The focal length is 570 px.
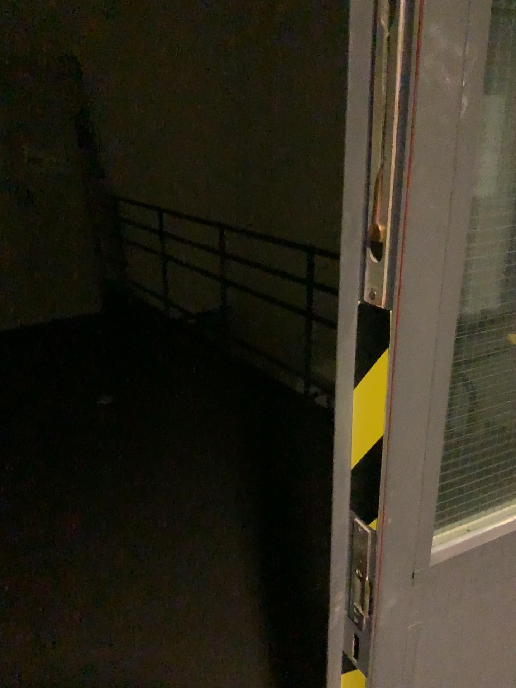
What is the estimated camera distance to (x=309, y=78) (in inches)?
175

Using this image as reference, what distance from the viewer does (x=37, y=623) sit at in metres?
1.83

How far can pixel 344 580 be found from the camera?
63 cm

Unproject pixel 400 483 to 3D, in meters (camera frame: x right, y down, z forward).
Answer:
(0.14, 0.15, 0.56)

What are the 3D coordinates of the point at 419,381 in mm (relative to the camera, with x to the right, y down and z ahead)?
(151, 42, 532)

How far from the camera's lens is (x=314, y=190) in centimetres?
468

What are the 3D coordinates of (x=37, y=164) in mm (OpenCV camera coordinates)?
(-1670, -1314, 4359)

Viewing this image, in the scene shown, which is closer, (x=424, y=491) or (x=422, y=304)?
(x=422, y=304)

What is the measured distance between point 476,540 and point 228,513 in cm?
178

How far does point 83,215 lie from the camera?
4633 millimetres

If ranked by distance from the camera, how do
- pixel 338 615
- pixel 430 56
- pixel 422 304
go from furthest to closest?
pixel 338 615, pixel 422 304, pixel 430 56

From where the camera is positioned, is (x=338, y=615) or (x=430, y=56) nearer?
(x=430, y=56)

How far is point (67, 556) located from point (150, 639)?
52 cm

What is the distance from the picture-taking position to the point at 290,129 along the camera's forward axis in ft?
15.6

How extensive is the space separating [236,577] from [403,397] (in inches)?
65.5

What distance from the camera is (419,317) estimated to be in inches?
20.4

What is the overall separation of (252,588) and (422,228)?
1.74m

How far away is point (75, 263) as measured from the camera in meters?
4.69

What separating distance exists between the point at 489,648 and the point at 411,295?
0.53 meters

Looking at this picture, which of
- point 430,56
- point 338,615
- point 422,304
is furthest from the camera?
point 338,615

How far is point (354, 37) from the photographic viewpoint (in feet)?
1.75

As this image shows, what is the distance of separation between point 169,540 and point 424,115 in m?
2.03
